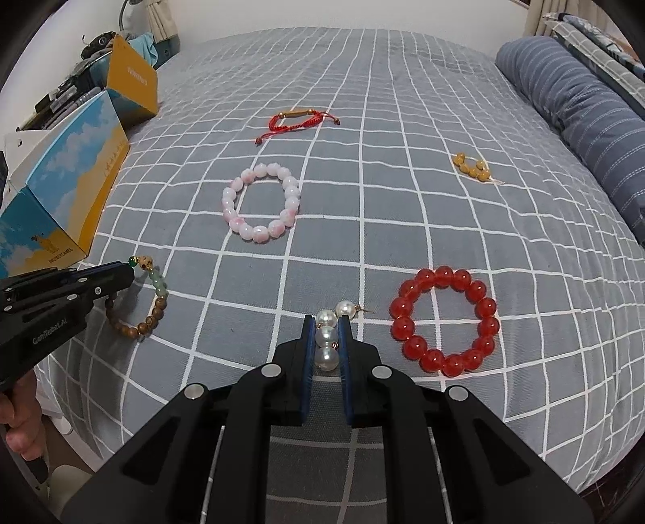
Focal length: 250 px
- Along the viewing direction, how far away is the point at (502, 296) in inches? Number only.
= 5.7
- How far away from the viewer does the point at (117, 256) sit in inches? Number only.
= 6.6
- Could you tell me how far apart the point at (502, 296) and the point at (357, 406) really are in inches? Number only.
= 5.6
